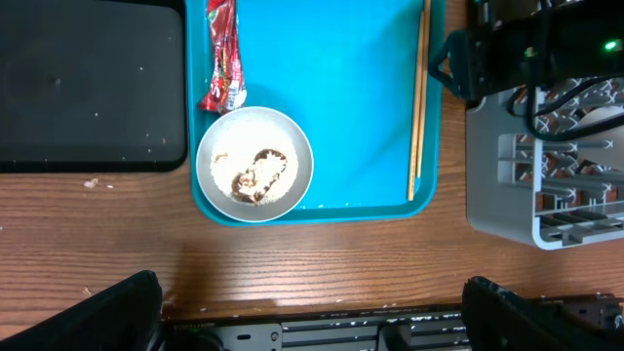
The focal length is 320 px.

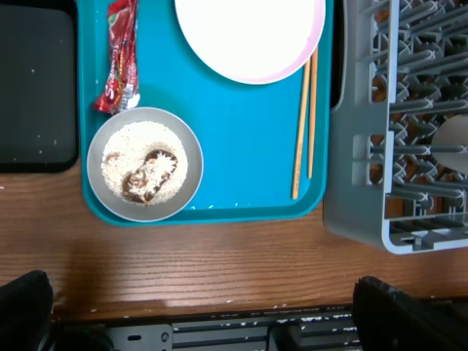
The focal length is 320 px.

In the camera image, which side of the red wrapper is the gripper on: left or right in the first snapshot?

right

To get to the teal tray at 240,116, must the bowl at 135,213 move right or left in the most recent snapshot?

right

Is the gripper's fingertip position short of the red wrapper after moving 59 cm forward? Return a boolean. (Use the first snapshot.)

False

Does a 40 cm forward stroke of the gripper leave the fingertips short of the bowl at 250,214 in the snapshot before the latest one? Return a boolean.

False

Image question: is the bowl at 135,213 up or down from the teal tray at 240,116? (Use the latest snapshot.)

down

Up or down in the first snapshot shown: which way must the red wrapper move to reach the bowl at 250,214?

down

